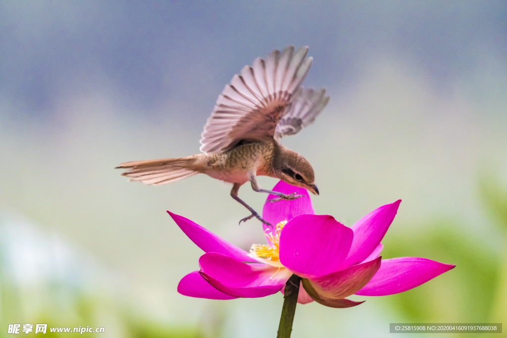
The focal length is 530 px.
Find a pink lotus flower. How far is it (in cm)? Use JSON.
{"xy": [305, 258], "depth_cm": 38.5}
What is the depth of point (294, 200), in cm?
53.2
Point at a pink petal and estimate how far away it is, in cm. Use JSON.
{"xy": [402, 275], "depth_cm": 40.6}
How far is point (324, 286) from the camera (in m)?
0.39
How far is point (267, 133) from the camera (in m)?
0.60
